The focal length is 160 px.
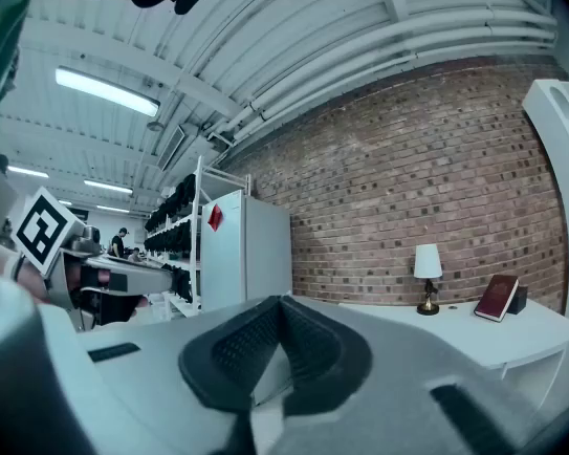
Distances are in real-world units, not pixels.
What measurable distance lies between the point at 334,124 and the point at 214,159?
6.119 ft

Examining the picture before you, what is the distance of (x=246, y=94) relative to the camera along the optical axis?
4.935ft

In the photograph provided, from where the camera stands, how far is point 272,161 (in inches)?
65.03

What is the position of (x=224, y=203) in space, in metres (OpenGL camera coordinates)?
(-0.394, 0.155, -0.996)

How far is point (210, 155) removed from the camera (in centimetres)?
213.8

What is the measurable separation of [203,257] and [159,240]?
1.286 m

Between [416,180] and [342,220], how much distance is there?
0.585m

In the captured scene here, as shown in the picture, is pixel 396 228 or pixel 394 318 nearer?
pixel 394 318

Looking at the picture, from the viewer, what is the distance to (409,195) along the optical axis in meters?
0.874

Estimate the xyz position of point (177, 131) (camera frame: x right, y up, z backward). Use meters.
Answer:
(-1.417, 1.271, -1.644)

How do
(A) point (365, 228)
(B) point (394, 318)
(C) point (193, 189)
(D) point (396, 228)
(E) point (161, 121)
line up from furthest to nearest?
(E) point (161, 121), (C) point (193, 189), (A) point (365, 228), (D) point (396, 228), (B) point (394, 318)

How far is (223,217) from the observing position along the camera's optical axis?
0.991m

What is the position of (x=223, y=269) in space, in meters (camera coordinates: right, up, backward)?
(-0.382, -0.271, -0.946)

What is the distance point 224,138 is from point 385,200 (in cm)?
193.7

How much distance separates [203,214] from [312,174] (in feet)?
3.205

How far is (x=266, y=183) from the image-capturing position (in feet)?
5.500

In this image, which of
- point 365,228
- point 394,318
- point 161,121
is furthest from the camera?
point 161,121

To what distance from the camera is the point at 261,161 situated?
5.808 ft

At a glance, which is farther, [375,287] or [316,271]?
[316,271]

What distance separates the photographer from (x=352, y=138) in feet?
3.712

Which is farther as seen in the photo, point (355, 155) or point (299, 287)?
point (299, 287)

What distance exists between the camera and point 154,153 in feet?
7.562

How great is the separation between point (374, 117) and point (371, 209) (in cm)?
75.8
